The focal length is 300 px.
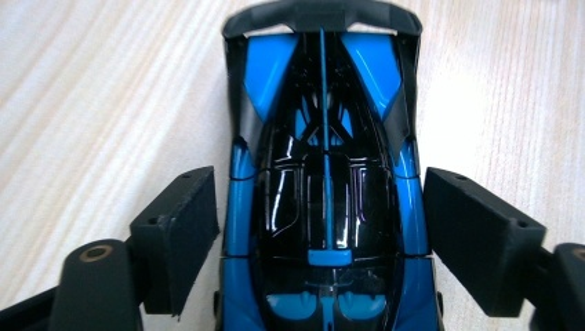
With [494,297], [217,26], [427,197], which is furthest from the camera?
[217,26]

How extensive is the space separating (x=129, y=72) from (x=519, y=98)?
176mm

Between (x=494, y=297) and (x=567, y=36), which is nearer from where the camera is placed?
(x=494, y=297)

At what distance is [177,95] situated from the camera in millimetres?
134

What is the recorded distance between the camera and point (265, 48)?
0.09 meters

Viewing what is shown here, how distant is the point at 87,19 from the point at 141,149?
7.9cm

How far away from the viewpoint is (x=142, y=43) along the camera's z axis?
5.64 inches

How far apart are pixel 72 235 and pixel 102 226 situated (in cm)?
1.2

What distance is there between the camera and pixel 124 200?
121 millimetres

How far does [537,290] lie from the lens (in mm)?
58

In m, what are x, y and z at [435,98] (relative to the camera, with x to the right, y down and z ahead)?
(0.062, -0.029, 0.130)

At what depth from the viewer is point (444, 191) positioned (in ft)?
0.26

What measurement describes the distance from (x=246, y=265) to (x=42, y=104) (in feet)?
0.42

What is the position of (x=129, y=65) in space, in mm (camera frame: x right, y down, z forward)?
(-77, -47, 140)

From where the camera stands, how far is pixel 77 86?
0.14m

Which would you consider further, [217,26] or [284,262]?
[217,26]

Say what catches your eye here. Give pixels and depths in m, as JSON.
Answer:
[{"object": "car", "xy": [324, 138], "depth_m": 0.083}]

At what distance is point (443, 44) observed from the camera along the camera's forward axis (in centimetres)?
13.8
